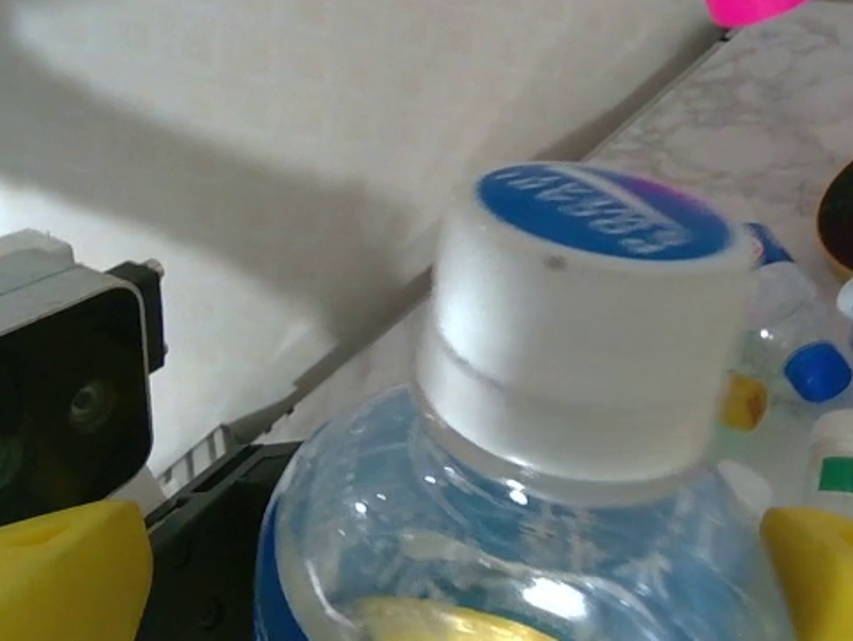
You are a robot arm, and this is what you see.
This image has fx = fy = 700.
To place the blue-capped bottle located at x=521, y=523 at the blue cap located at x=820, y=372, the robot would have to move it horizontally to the right in the image.
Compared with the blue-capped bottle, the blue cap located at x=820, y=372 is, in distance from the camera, farther.
